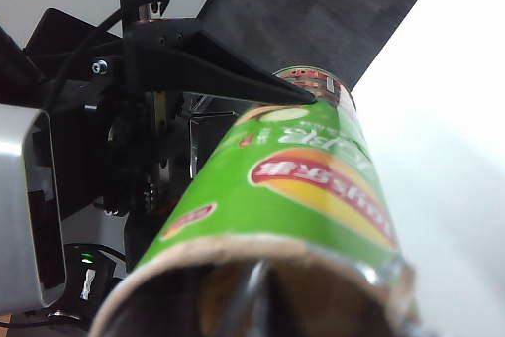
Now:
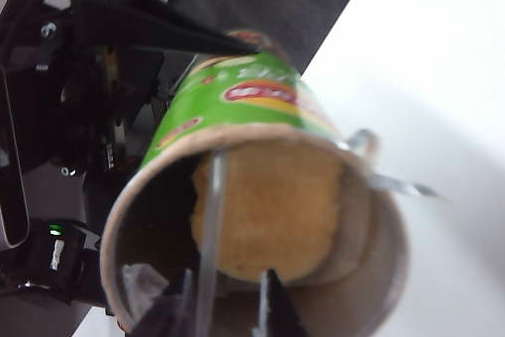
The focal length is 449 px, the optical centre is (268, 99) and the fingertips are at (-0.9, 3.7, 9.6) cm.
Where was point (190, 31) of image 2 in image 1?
[245, 77]
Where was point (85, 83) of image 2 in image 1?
[133, 123]
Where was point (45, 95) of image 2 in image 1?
[92, 134]
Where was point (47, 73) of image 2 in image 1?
[94, 113]
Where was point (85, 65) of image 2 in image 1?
[133, 105]
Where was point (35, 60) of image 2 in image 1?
[84, 100]
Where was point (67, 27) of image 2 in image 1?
[119, 65]
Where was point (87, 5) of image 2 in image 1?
[140, 48]
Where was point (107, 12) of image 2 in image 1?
[160, 56]
